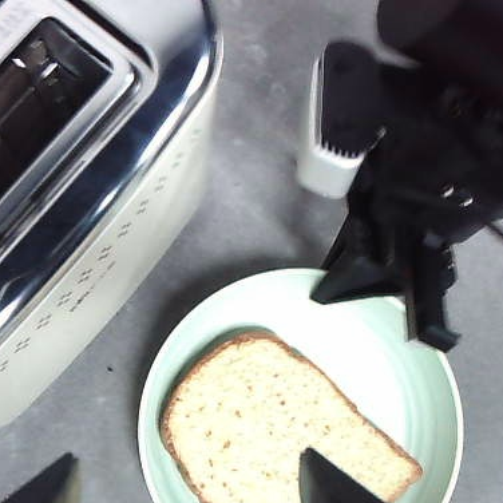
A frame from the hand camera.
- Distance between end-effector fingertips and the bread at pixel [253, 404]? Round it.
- Something like 25 cm.
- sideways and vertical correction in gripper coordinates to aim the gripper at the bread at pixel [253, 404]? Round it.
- You'd move 4 cm to the right and 11 cm down.
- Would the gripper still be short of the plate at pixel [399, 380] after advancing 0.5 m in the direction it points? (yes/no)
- no
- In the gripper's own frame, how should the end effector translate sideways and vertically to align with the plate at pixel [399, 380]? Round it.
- To center the plate at pixel [399, 380] on the tool axis, the gripper moves 14 cm to the right and 11 cm down.
